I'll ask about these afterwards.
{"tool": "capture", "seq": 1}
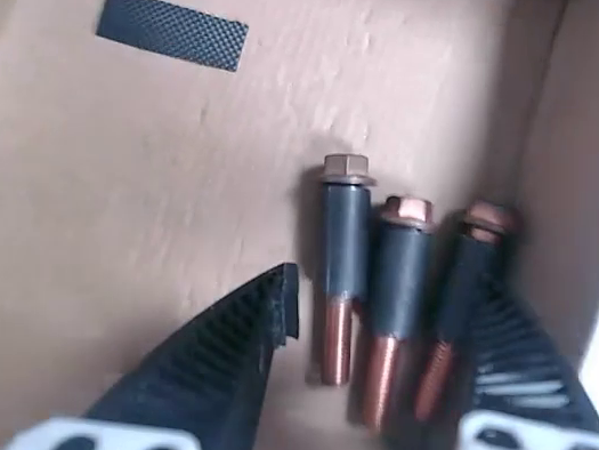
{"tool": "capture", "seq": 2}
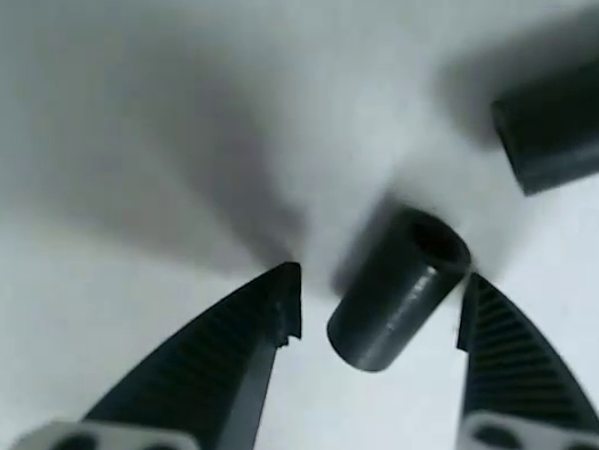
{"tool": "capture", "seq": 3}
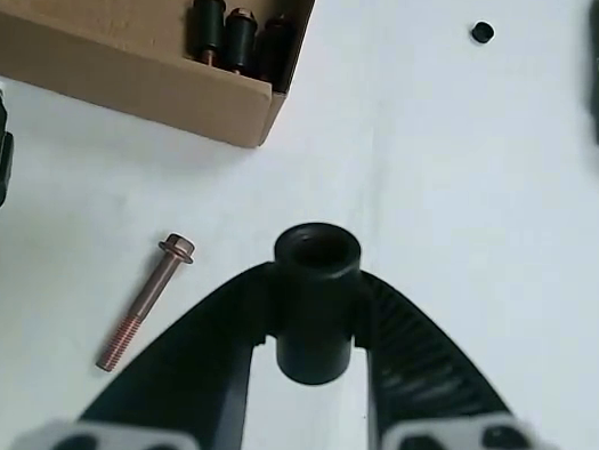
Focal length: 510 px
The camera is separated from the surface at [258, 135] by 11.7 inches.
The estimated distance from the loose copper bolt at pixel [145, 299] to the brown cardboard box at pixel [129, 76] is 4.5 inches.
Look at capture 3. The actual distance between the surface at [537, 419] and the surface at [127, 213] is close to 10.3 inches.
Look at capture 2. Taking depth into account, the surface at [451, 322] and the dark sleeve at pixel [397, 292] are 1.1 inches apart.
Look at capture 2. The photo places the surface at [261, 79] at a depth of 3.6 inches.
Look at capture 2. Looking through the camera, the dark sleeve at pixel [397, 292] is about 3.9 inches away.
